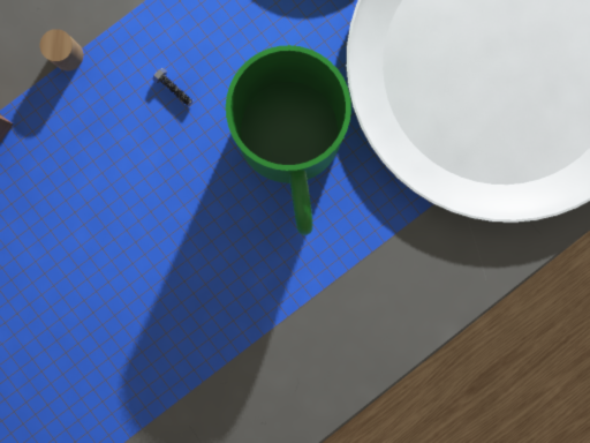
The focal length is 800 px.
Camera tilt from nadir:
2 deg
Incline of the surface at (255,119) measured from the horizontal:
0 deg
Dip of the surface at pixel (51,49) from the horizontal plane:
0 deg
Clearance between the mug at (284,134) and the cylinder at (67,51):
0.113 metres
